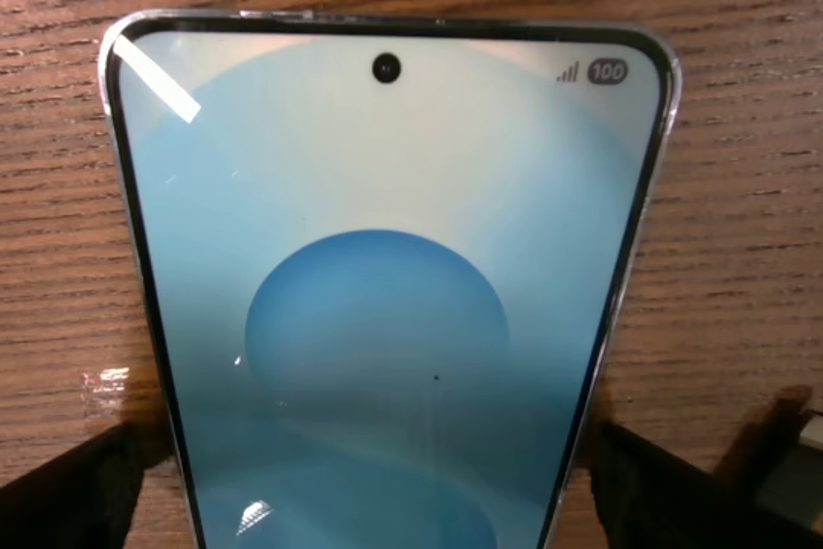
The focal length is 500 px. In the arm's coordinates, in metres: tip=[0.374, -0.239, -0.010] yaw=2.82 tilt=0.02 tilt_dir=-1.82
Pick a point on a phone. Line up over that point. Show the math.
Phone: pixel (390, 168)
Spot straight below the gripper: (367, 451)
Gap right in the picture ≈ 0.003 m
Gap up in the picture ≈ 0.056 m
Picture right, in the arm's axes = (cos(yaw), sin(yaw)) = (cos(2.82), sin(2.82)) = (-0.949, 0.316)
Picture up, in the arm's axes = (-sin(yaw), cos(yaw)) = (-0.316, -0.949)
Move = gap right * picture right + gap up * picture up = 0.003 * (-0.949, 0.316) + 0.056 * (-0.316, -0.949) = (-0.021, -0.052) m
New position = tip + move = (0.374, -0.239) + (-0.021, -0.052) = (0.353, -0.291) m
Length of the move = sqrt((-0.021)^2 + (-0.052)^2) = 0.056 m
Lined up already (within 0.02 m)? 0.056 >= 0.02, so no
